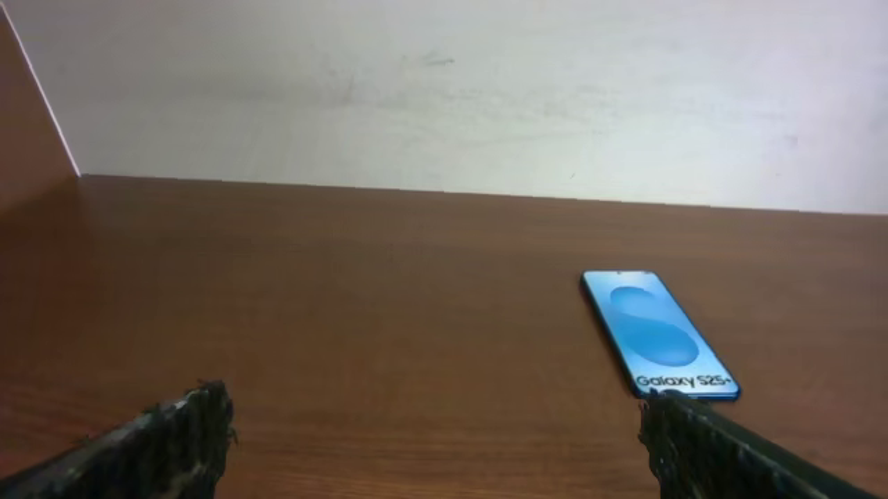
Operator: Lateral offset, tool tip to the phone at <659, 333>? Reply in plain English.
Robot: 176 millimetres right, more or less.
Operator: What's the forward offset of the phone at <659, 333> from the fingertips along the tool axis? Reply in plain English.
Robot: 230 millimetres in the pointing direction.
